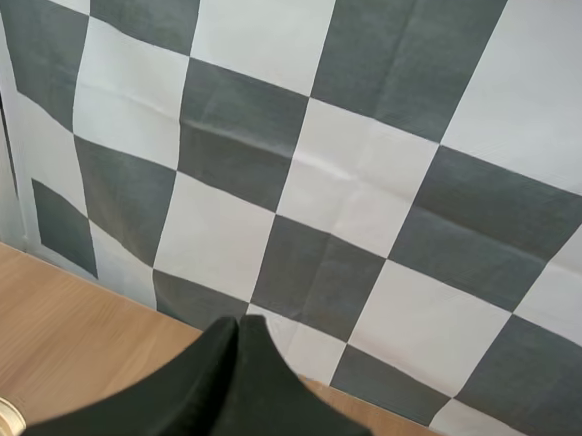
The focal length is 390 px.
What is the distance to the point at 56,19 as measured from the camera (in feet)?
1.644

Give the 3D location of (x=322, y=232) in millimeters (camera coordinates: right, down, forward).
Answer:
(41, 19, 512)

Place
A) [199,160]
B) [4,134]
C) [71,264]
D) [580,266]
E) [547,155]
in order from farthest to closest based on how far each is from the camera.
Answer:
[71,264] > [4,134] > [199,160] > [580,266] > [547,155]

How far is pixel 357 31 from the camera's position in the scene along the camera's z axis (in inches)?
16.02

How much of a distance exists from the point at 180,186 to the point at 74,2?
26.4cm

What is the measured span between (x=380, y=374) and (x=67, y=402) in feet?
1.379

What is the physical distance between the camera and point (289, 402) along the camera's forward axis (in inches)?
2.58

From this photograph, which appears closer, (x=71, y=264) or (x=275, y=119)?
(x=275, y=119)

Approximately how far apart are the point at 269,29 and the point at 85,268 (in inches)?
21.51

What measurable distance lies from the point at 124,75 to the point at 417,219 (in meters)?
0.415

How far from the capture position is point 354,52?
0.416 metres

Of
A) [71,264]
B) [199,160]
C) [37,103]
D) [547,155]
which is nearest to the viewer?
[547,155]

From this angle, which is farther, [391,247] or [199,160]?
[199,160]

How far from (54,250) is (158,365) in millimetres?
368

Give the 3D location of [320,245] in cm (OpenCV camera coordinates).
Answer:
(3.9, 3.7, 51.9)

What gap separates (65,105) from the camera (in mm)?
545

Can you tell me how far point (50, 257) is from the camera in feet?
2.495

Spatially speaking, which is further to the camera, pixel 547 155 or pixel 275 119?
pixel 275 119

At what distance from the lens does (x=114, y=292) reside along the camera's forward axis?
2.069 feet

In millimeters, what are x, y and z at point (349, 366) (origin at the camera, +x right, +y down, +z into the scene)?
(87, 222, 574)

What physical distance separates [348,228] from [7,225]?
2.204ft

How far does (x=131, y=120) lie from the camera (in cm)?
52.6

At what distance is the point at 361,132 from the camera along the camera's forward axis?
447 millimetres
